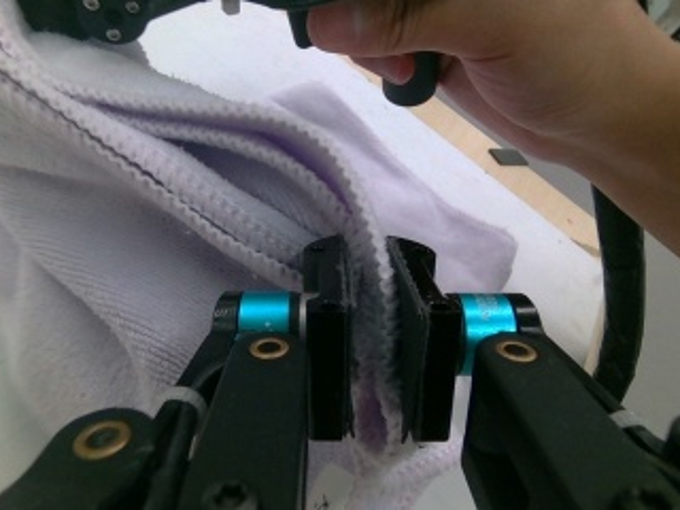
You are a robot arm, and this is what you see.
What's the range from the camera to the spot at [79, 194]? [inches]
Approximately 5 inches.
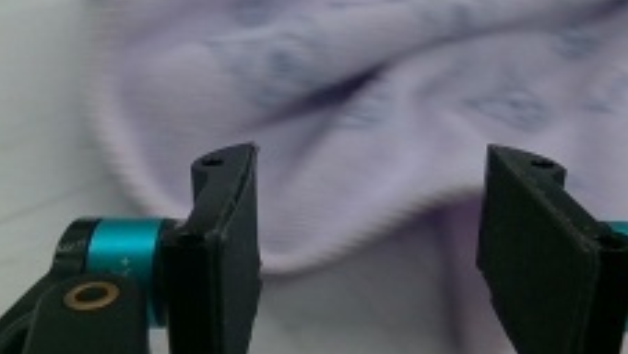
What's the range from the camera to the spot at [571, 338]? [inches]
Approximately 3 inches.
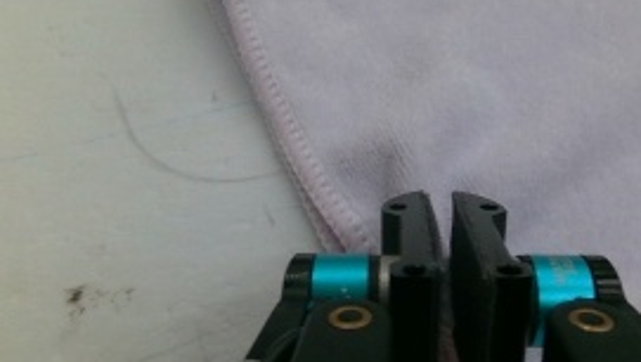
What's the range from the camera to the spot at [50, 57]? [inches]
Approximately 6 inches.
